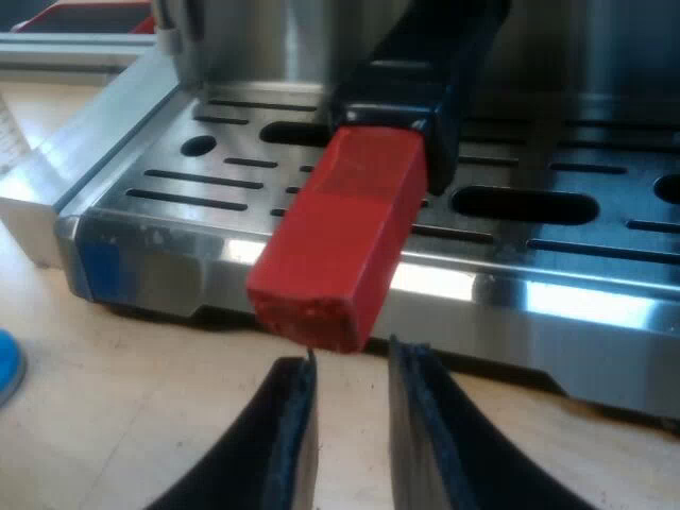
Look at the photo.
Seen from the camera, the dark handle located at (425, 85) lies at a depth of 14.5 cm.
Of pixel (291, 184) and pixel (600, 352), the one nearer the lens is pixel (600, 352).
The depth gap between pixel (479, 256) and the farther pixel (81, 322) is 9.3 cm.
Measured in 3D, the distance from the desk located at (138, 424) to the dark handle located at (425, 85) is 20.9 cm.
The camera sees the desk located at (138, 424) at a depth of 28.6 cm.
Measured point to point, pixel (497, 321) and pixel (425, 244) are 4.1 cm apart.
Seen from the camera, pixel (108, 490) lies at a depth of 26.5 cm.
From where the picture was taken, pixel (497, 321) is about 23.8 cm away.
